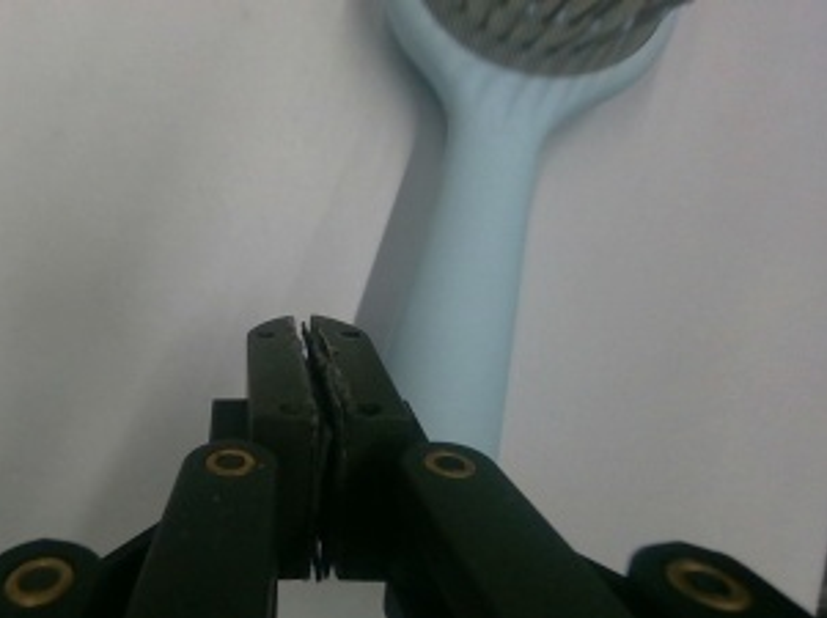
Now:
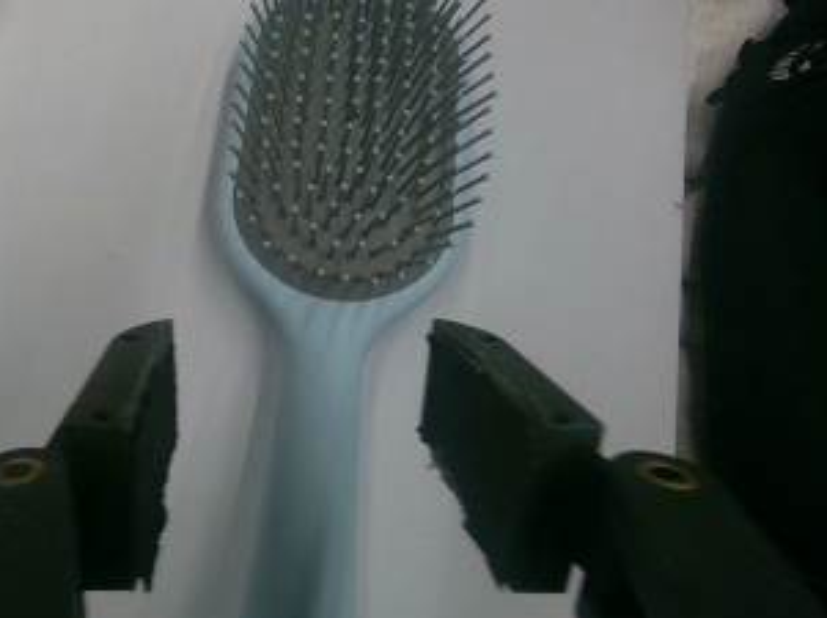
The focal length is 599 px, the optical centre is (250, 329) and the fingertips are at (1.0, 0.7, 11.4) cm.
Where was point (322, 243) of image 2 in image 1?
[515, 2]
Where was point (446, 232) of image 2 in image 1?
[664, 4]
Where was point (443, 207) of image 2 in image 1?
out of view
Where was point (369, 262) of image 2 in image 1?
[567, 31]
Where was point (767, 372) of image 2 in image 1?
out of view
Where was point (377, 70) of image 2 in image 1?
out of view
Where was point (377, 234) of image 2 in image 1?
[580, 1]
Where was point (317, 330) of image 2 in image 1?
[492, 105]
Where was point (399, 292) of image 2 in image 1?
[595, 73]
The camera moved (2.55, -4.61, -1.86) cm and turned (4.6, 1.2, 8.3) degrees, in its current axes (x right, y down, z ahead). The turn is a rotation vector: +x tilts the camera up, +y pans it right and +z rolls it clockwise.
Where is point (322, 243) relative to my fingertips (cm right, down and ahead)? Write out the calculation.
Match in image 1: (515, 2)
Lens distortion: small
With the camera's turn undone = (515, 2) rotated by (-4.6, -1.2, -8.3) degrees = (446, 32)
Disparity in y = 32 - 243 = -211 px
Pixels from centre = 32 - 329 = -297 px
Depth = (focal length × move down - pixels from centre × move ahead) / disparity = (599 × (-4.61) - (-297) × (-1.86)) / (-211) = (-2761.39 - 552.42) / (-211) = -3313.81 / (-211) = 15.7 cm
Right of the camera = (x - centre x) × depth / focal length = (322 - 250) × 15.7 / 599 = 1.9 cm
Down from the camera = (y - centre y) × depth / focal length = (243 - 329) × 15.7 / 599 = -2.3 cm
Offset = (right, down, depth) - fingertips = (1.9, -2.3, 15.7) - (1.0, 0.7, 11.4) = (0.9, -3.0, 4.3) cm
If I closed now, would that point be between the fingertips? no
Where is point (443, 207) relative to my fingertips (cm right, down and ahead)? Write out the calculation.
Match in image 1: out of view, so can't triangulate
Depth by eye ≈ 16.4 cm
Right of the camera = (x - centre x) × depth / focal length = (443 - 250) × 16.4 / 599 = 5.3 cm
Down from the camera = (y - centre y) × depth / focal length = (207 - 329) × 16.4 / 599 = -3.3 cm
Offset = (right, down, depth) - fingertips = (5.3, -3.3, 16.4) - (1.0, 0.7, 11.4) = (4.3, -4.0, 5.0) cm
If I closed now, would that point be between the fingertips? no
